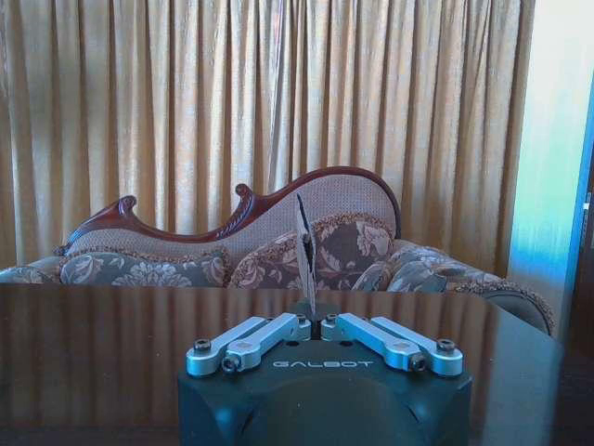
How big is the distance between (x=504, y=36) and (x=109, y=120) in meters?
2.578

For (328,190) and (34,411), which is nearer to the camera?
(34,411)

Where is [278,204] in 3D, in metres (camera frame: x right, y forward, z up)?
(-0.070, 1.819, 0.103)

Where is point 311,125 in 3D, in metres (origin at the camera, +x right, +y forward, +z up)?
(0.119, 2.334, 0.639)

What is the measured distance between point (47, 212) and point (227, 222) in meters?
1.298

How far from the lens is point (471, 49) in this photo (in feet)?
7.700

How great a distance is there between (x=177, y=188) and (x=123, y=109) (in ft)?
1.891

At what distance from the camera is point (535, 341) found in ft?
1.593

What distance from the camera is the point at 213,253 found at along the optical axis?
1637 millimetres

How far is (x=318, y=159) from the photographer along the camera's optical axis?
2.379 meters

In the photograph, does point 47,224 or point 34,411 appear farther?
point 47,224

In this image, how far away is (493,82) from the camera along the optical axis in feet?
7.805

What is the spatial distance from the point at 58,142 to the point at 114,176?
1.252 feet

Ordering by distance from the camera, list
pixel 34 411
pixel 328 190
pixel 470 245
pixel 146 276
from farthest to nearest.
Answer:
pixel 470 245
pixel 328 190
pixel 146 276
pixel 34 411

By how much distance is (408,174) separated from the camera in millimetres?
2410

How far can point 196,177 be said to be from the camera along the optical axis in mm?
2287

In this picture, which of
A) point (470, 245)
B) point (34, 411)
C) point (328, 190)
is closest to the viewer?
point (34, 411)

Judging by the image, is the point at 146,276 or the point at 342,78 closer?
the point at 146,276

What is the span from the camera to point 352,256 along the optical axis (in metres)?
1.560

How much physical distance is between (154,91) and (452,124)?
1.913 meters

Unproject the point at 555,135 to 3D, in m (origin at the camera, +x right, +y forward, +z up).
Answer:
(1.291, 1.768, 0.444)

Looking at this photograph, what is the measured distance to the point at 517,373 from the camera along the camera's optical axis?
1.320 ft
